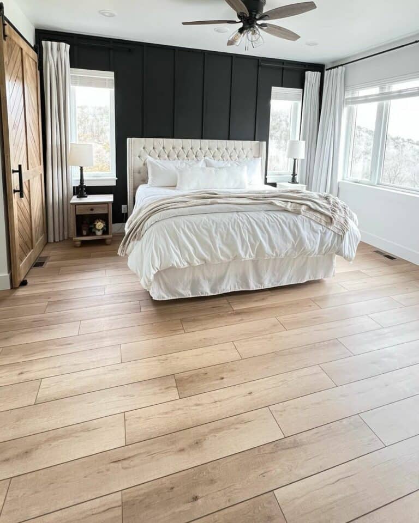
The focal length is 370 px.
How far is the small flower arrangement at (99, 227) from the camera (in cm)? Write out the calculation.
Edge pixels: (98, 218), (98, 236)
Actual span ≈ 23.2 cm
Span in the image = 236 - 218 = 18 px
Depth = focal length × actual span / span in the image = 370 × 23.2 / 18 = 476.9 cm
